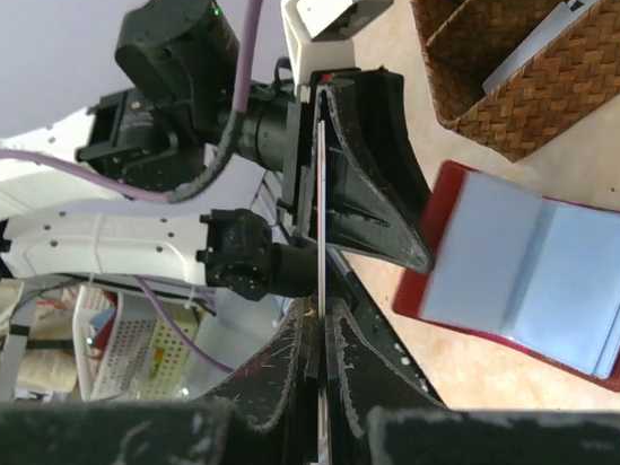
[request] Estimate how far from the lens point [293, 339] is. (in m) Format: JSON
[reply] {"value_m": 0.107}
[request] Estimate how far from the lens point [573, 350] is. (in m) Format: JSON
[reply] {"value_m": 0.291}
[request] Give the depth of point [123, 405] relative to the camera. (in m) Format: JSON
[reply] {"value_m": 0.035}
